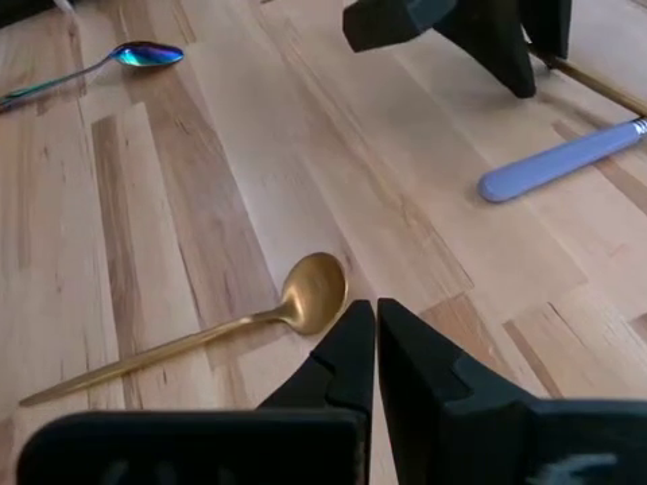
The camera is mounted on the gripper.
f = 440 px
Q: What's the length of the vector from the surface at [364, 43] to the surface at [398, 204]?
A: 8.3 cm.
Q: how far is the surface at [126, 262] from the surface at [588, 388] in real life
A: 24.3 cm.
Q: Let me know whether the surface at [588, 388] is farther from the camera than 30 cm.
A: No.
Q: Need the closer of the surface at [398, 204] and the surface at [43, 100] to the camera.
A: The surface at [398, 204].
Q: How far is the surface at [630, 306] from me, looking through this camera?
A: 18.7 cm.
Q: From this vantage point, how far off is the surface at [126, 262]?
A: 25.8 cm.
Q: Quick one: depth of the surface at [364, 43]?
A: 21.3 cm.
